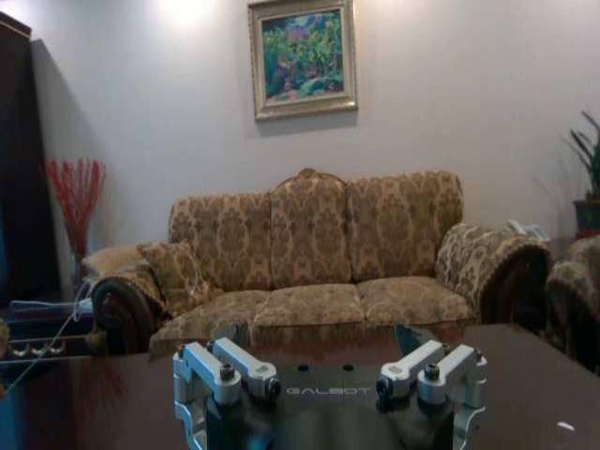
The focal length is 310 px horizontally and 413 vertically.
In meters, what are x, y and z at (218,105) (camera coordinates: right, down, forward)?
(-0.648, -0.725, 2.359)

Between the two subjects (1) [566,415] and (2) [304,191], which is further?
(2) [304,191]

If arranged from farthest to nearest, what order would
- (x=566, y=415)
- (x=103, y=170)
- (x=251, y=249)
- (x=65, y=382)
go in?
(x=103, y=170)
(x=251, y=249)
(x=65, y=382)
(x=566, y=415)

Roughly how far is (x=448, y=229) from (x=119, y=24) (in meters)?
2.705

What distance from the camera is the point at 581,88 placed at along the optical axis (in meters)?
2.126

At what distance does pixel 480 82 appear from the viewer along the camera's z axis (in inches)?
85.82

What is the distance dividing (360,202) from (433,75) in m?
0.926

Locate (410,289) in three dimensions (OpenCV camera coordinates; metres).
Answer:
(0.581, 0.238, 1.650)

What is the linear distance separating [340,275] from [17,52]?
9.027 ft

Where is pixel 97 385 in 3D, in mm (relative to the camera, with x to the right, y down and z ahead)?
(-622, 354, 920)

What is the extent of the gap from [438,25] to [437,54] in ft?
0.499

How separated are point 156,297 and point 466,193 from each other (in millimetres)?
2128

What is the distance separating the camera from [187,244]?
2046mm

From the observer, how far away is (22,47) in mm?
2373

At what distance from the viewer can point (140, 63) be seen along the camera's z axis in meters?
2.398

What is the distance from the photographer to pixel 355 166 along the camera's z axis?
230.0 centimetres

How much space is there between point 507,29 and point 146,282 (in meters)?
2.661

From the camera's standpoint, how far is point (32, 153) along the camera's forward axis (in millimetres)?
2378

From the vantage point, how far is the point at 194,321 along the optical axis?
155.4 centimetres

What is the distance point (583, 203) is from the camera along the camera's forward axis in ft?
6.512

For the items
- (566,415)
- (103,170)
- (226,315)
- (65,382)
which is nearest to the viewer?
(566,415)

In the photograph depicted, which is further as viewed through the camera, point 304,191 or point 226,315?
point 304,191

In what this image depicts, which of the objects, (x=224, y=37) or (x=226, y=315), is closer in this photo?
(x=226, y=315)
